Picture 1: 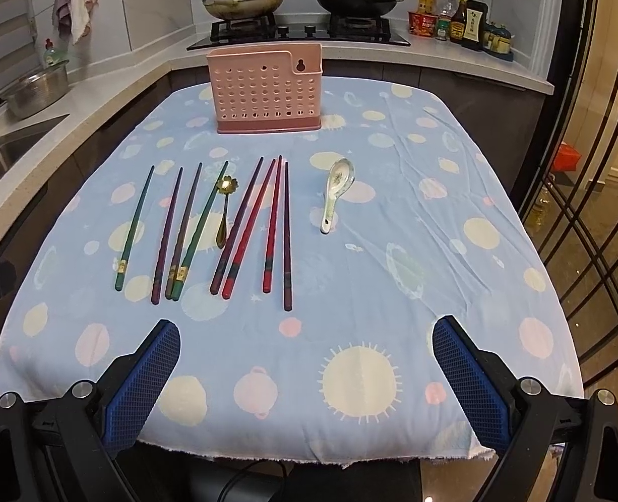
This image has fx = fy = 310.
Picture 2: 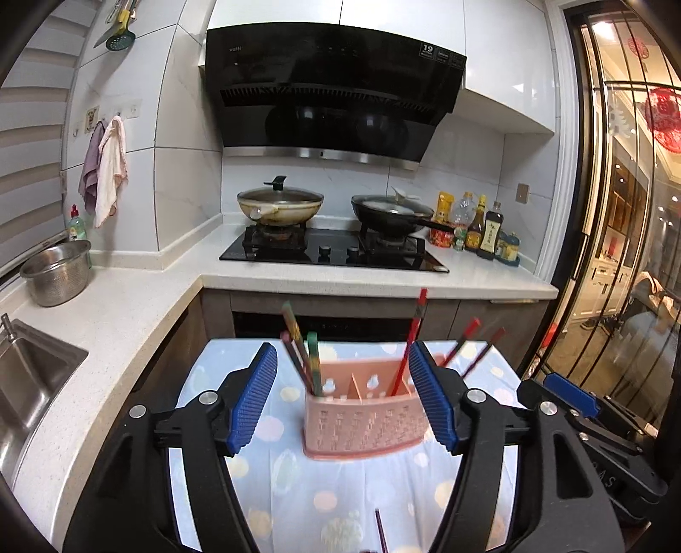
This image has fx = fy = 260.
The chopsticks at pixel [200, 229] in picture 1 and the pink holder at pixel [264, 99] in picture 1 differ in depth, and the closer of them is the chopsticks.
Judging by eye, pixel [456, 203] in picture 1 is 38.7 centimetres from the camera.
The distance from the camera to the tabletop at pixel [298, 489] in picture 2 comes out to 25.1 centimetres.
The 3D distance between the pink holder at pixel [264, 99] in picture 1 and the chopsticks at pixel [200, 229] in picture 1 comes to 26.0 centimetres.
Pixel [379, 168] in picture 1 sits 43.6 centimetres from the camera.
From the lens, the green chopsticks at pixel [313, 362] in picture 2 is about 20.1 centimetres away.
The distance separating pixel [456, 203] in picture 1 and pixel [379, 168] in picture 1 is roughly 12.3 centimetres.
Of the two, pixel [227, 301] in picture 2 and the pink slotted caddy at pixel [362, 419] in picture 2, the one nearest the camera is the pink slotted caddy at pixel [362, 419] in picture 2.
